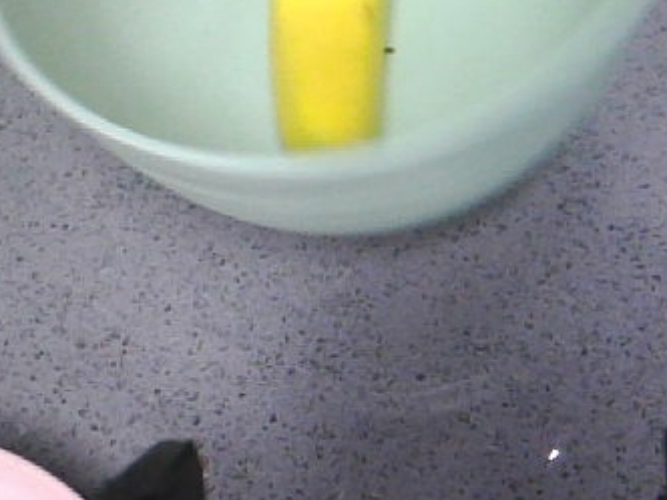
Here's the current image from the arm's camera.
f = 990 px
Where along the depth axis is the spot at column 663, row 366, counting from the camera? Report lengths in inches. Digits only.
11.7

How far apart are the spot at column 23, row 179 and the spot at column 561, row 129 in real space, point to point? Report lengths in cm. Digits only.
20.1

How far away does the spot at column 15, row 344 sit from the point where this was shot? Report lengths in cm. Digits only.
33.4

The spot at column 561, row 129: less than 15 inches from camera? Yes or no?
Yes.

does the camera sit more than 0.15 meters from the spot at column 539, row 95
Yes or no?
Yes.

